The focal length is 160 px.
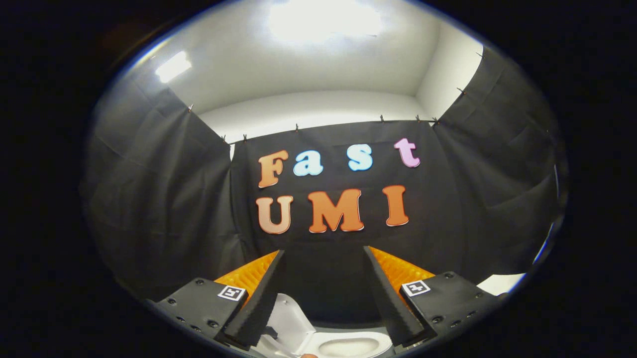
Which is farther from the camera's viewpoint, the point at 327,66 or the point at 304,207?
the point at 327,66

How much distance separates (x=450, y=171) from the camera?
1054 millimetres

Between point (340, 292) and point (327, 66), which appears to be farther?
point (327, 66)

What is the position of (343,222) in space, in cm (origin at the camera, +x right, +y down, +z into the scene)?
(13.4, 27.1, 103.8)

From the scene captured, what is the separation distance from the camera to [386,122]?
143.7cm

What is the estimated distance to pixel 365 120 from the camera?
152.1 cm

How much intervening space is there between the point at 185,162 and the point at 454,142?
2311 millimetres

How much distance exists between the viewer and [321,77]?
2284 millimetres

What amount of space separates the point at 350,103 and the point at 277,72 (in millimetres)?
1430

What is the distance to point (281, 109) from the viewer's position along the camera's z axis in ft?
7.407

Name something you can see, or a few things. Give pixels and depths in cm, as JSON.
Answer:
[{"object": "white ceiling", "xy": [298, 74], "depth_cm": 217.4}]

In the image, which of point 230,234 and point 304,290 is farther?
point 230,234

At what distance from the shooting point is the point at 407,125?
138.1 cm

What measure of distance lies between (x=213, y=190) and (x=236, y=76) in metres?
2.427

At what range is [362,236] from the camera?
0.980m

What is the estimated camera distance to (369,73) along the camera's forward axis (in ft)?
7.208

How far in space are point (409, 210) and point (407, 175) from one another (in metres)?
0.308

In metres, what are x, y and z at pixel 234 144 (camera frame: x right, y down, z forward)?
(-1.078, -0.577, 1.709)
